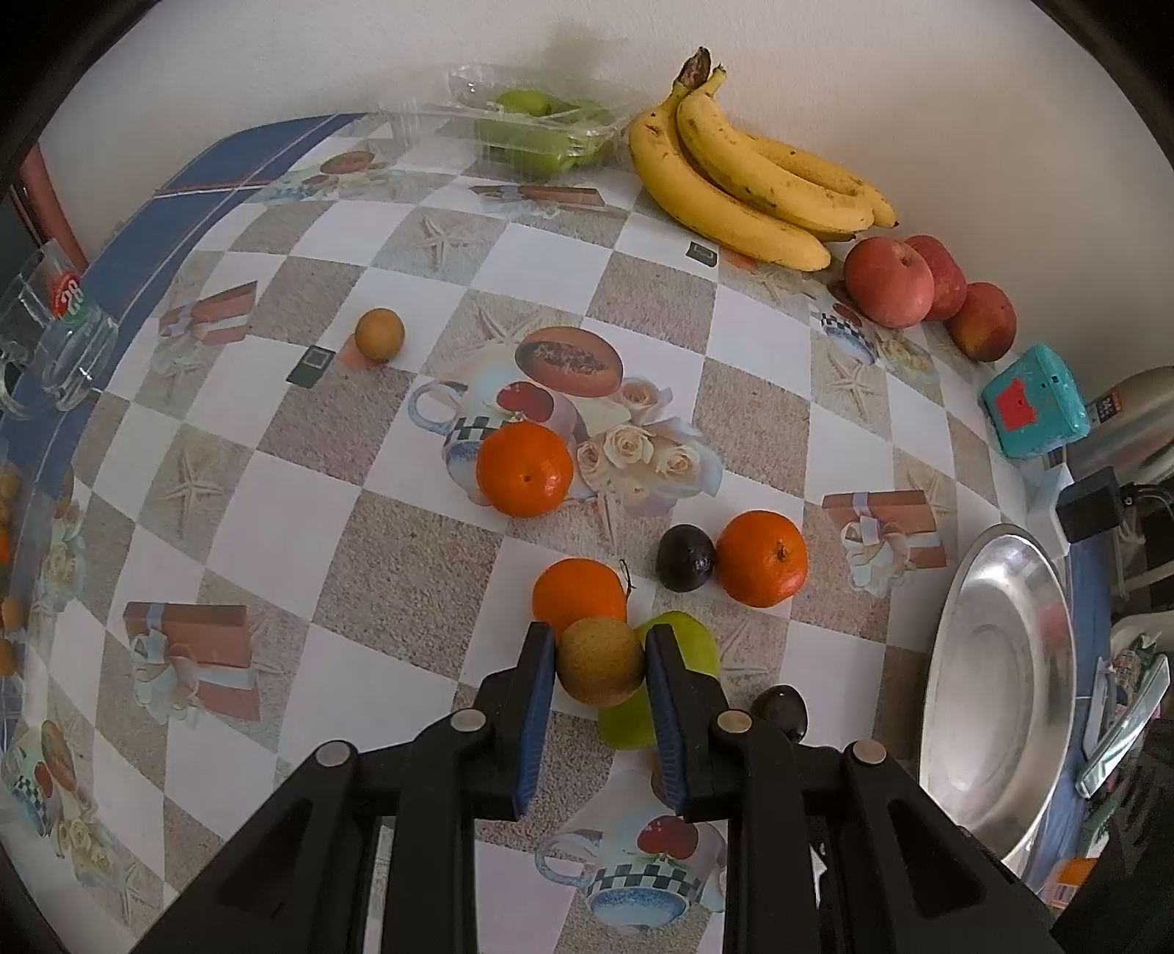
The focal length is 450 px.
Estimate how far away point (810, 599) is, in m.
0.20
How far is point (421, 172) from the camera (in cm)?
24.9
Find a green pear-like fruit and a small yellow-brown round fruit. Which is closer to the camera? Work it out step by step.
Green pear-like fruit: pixel (625, 726), depth ≈ 14.1 cm
Small yellow-brown round fruit: pixel (601, 654), depth ≈ 11.2 cm
Comparison: 11.2 < 14.1
Answer: small yellow-brown round fruit
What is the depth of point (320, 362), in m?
0.19
